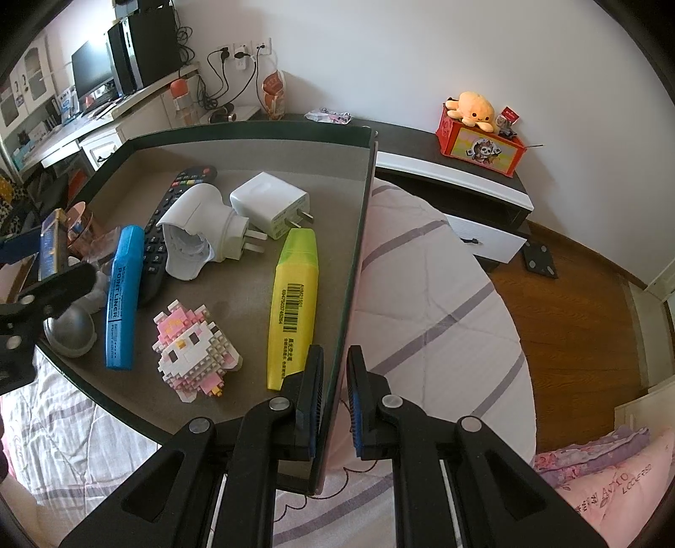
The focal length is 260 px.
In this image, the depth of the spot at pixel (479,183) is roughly 74.9 centimetres.
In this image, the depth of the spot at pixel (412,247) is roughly 18.4 centimetres.
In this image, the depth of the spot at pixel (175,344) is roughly 11.6 centimetres.
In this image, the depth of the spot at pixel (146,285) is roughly 14.5 centimetres.
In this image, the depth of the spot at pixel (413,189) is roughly 83.1 centimetres.
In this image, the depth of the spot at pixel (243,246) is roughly 16.4 centimetres.
